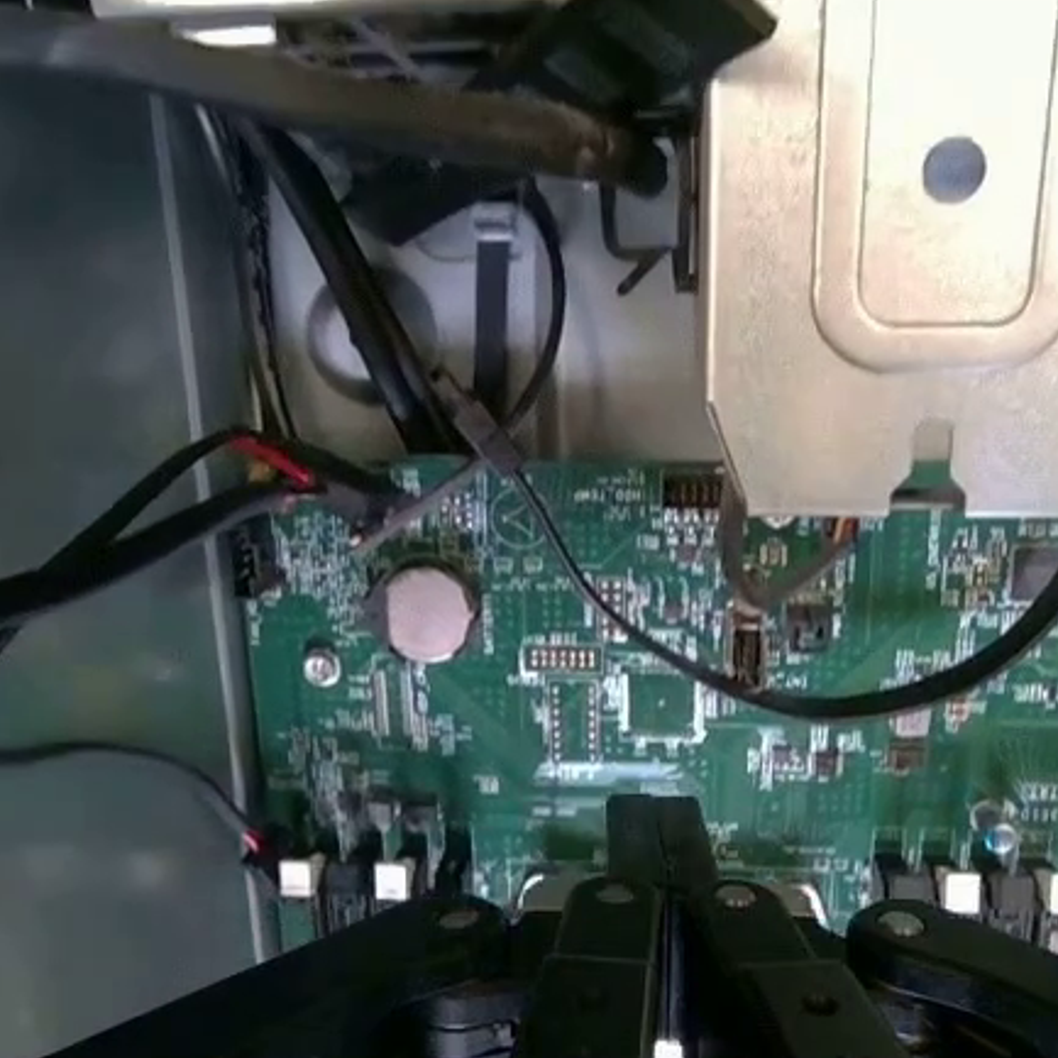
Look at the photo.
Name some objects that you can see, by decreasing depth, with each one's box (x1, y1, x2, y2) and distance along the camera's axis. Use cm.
1. black cable: [235, 120, 454, 452], 19.6 cm
2. black cable: [503, 183, 569, 432], 19.3 cm
3. black cable: [716, 484, 855, 616], 19.2 cm
4. black cable: [198, 108, 298, 440], 19.2 cm
5. black cable tie: [432, 371, 525, 479], 14.8 cm

